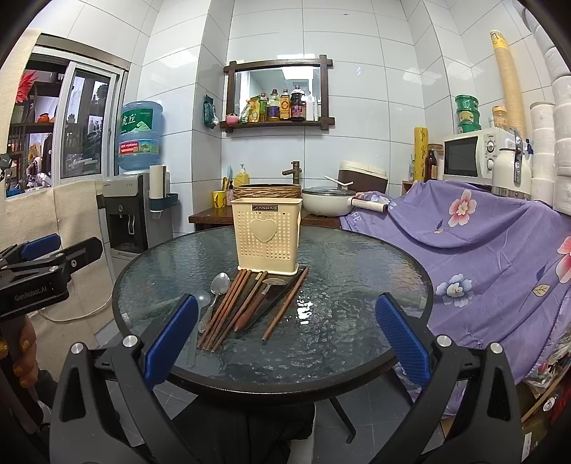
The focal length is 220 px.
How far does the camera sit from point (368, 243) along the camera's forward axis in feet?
2.242

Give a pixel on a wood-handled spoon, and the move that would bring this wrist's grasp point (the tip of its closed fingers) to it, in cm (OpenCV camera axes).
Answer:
(255, 303), offset (-4.8, 7.9, 20.3)

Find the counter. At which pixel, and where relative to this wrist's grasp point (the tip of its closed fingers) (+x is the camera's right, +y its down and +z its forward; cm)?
[357,285], offset (14.4, 7.5, 28.9)

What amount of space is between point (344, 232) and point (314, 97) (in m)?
1.045

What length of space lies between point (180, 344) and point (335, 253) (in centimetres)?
54.7

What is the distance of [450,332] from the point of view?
0.480 m

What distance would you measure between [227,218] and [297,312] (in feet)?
2.756

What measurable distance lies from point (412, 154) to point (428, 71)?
26.53 inches

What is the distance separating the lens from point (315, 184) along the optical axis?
145.2 centimetres

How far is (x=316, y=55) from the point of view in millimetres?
1206

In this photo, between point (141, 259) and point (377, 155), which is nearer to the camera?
point (141, 259)

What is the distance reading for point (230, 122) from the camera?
132.5 centimetres

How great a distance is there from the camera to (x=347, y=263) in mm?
529

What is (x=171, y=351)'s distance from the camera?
74 mm

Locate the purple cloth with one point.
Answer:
(481, 243)

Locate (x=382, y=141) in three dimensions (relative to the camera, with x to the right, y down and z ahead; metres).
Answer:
(0.667, -0.614, 1.315)

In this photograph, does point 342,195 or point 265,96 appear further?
point 265,96

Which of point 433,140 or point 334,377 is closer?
point 334,377

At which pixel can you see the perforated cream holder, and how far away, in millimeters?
(266,235), 450 millimeters

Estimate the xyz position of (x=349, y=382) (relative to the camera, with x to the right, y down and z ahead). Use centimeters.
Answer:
(7.3, 17.1, 19.5)

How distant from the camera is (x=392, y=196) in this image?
1397mm
